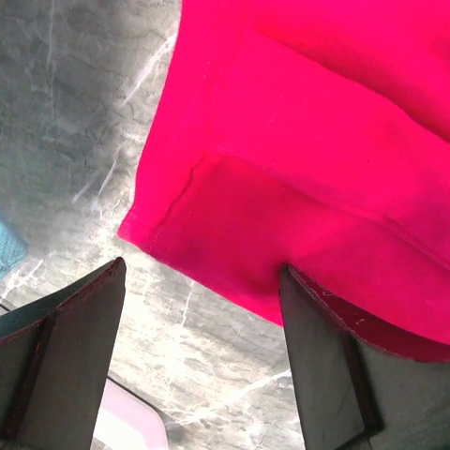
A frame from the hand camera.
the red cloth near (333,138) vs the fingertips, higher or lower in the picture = higher
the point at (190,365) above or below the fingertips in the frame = below
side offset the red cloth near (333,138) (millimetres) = right 46
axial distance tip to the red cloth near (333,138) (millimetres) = 22
